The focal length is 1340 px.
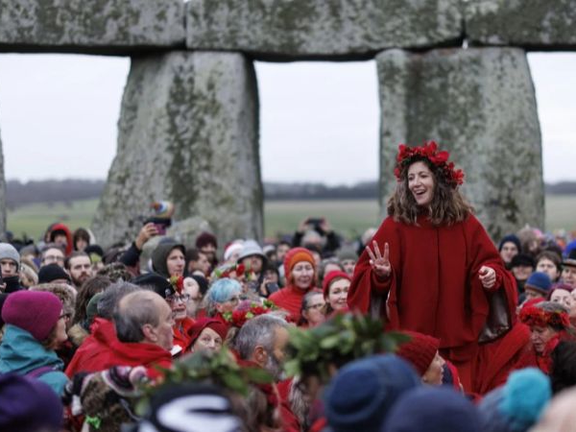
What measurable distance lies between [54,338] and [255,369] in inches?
76.7

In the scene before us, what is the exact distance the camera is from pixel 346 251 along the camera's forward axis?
1488 cm

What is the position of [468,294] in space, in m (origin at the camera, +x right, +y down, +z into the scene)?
(1.07, 0.46, 7.95)

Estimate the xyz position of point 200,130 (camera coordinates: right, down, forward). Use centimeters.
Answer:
(-105, -103, 1608)

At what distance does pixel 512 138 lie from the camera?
15837 mm

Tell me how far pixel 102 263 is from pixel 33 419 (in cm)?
801

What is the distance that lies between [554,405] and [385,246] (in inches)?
173

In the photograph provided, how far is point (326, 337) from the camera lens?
4525mm

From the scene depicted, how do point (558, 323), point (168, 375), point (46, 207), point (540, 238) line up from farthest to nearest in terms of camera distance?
point (46, 207), point (540, 238), point (558, 323), point (168, 375)

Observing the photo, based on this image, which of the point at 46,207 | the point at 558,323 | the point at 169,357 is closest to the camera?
the point at 169,357

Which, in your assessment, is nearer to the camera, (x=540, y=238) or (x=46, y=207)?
(x=540, y=238)

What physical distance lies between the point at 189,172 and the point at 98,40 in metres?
1.88

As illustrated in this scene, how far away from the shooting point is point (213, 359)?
457 centimetres

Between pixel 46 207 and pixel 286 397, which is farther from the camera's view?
pixel 46 207

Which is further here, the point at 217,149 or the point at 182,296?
the point at 217,149

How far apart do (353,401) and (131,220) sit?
12.5 metres

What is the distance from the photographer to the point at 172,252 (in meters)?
10.9

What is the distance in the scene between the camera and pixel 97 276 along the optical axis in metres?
8.00

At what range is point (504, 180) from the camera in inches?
623

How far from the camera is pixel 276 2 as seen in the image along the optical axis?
15.8 metres

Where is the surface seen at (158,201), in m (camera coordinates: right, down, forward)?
(-1.54, -0.18, 16.07)

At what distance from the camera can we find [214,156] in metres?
16.1

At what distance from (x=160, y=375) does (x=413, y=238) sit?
130 inches
